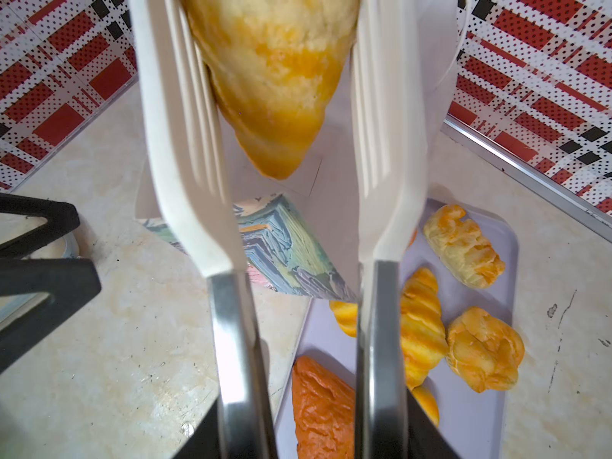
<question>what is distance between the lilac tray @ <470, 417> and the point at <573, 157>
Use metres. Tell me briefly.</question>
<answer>0.404 meters or so.</answer>
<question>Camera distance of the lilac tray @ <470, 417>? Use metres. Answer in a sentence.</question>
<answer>I'd estimate 0.324 meters.</answer>
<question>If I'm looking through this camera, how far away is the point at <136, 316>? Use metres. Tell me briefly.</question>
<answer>About 0.351 meters from the camera.</answer>
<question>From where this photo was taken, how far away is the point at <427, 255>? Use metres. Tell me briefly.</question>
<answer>About 0.374 meters.</answer>
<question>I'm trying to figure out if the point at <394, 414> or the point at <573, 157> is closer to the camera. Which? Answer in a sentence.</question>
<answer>It's the point at <394, 414>.</answer>
